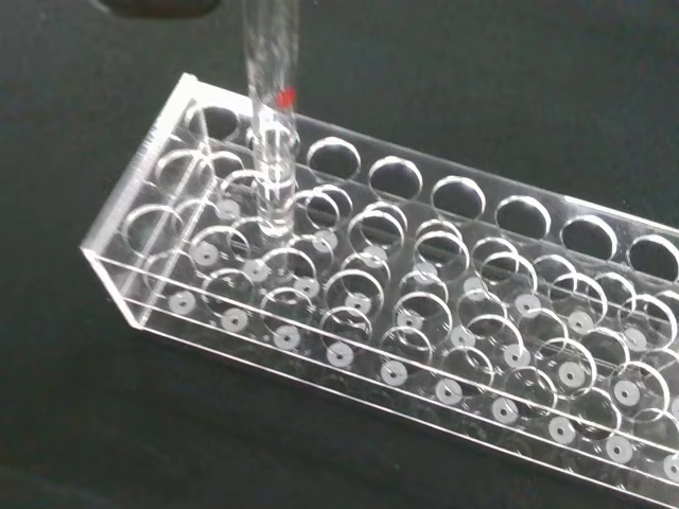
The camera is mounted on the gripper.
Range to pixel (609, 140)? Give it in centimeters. about 34.1 centimeters
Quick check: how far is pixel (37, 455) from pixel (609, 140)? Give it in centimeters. about 30.5 centimeters
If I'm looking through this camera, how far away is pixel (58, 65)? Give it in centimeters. about 33.8 centimeters
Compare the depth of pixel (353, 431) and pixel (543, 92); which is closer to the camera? pixel (353, 431)
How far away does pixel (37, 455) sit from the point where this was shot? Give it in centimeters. about 25.3 centimeters
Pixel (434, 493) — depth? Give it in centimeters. about 25.8 centimeters
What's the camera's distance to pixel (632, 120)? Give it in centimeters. about 34.9 centimeters
